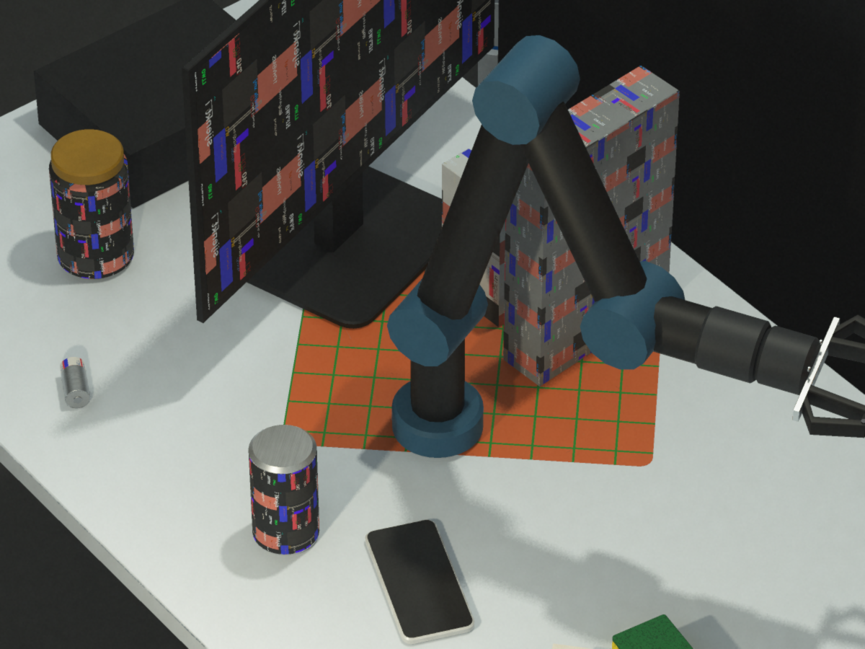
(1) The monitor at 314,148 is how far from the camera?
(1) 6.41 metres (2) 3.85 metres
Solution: 2
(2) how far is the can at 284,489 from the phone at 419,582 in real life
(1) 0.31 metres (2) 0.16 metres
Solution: 2
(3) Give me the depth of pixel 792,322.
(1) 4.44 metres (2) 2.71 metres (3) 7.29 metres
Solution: 1
